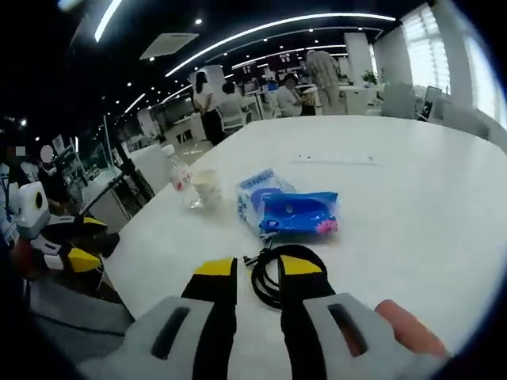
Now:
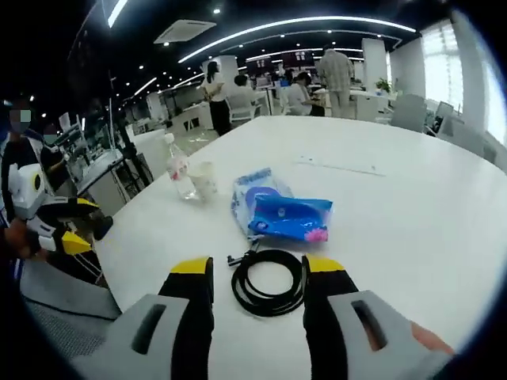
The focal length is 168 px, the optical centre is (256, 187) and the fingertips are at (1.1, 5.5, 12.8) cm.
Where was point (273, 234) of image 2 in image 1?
[285, 230]
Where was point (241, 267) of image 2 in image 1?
[258, 266]
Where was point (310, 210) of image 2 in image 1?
[316, 204]
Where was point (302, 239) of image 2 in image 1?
[313, 232]
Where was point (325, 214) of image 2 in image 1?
[332, 206]
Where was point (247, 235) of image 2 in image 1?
[259, 234]
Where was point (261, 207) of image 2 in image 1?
[269, 206]
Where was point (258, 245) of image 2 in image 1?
[271, 242]
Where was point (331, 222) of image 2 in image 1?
[339, 213]
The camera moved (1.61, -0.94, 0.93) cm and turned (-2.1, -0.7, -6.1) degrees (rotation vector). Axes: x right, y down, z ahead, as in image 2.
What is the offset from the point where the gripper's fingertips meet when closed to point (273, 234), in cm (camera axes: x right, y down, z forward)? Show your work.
In image 1: (285, 230)
Lens distortion: small
Corrected for the turn = (285, 230) rotated by (2.1, 0.7, 6.1) degrees = (282, 227)
Disparity in x = 282 − 273 = 9 px, too small to triangulate
Estimated depth ≈ 25.8 cm
Right of the camera ≈ 2.8 cm
Down from the camera ≈ 7.5 cm
From the fingertips = (right, down, depth) − fingertips = (2.8, 7.5, 25.8) − (1.1, 5.5, 12.8) = (1.7, 2.0, 13.0) cm
Between the fingers? no
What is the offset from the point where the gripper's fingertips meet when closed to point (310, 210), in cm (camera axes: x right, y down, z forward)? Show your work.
In image 1: (316, 204)
Lens distortion: small
Corrected for the turn = (316, 204) rotated by (2.1, 0.7, 6.1) degrees = (316, 204)
Disparity in x = 316 − 310 = 6 px, too small to triangulate
Estimated depth ≈ 26.2 cm
Right of the camera ≈ 8.8 cm
Down from the camera ≈ 3.9 cm
From the fingertips = (right, down, depth) − fingertips = (8.8, 3.9, 26.2) − (1.1, 5.5, 12.8) = (7.7, -1.6, 13.4) cm
Between the fingers? no
